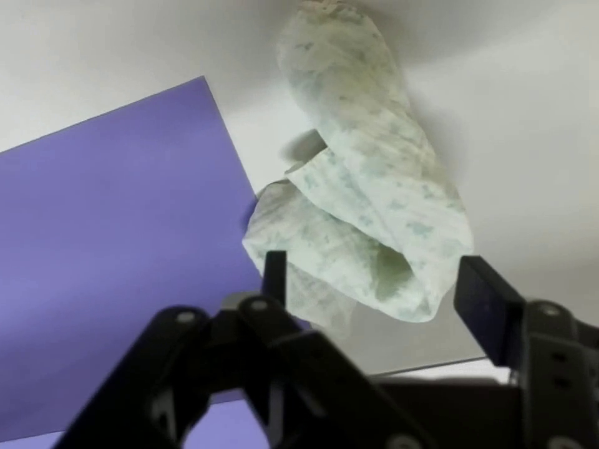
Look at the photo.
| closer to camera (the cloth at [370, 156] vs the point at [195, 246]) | cloth at [370, 156] |
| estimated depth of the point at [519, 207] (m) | 0.381 |
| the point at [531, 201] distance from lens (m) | 0.381 |
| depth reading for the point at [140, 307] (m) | 0.328 |
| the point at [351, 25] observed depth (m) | 0.289 |
